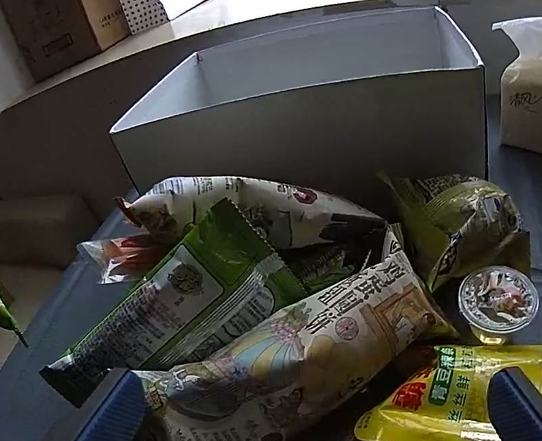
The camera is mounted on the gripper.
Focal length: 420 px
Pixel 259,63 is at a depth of 46 cm.
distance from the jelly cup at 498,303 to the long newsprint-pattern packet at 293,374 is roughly 12 cm
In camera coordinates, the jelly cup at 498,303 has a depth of 20 cm.
